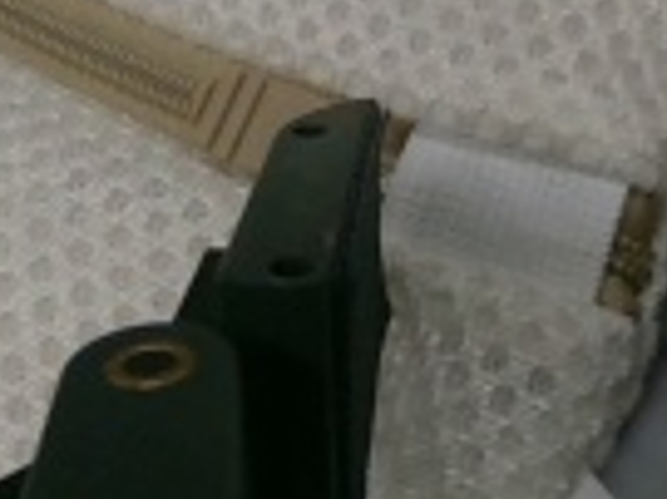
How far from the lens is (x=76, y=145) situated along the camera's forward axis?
12.1cm

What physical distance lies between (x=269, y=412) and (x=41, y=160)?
5.7 cm

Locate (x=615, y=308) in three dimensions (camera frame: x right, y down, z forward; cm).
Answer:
(2.5, 0.5, 9.5)

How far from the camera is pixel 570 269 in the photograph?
0.315 feet

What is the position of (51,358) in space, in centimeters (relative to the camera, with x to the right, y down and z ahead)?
(-2.7, 1.0, 11.1)

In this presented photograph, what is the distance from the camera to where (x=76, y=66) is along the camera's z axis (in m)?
0.127

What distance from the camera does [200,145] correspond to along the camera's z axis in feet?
0.379

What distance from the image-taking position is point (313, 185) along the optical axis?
8.7 centimetres

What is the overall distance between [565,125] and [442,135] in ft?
0.041

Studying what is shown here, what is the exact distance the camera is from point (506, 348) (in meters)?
0.095

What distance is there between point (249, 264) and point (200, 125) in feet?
0.141

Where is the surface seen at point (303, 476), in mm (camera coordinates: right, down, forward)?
(-2, 16, 77)

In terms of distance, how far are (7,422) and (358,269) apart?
0.149ft

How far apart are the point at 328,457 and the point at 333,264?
13mm

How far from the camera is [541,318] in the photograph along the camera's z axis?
95mm

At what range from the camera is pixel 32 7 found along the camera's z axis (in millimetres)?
133

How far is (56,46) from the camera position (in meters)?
0.129
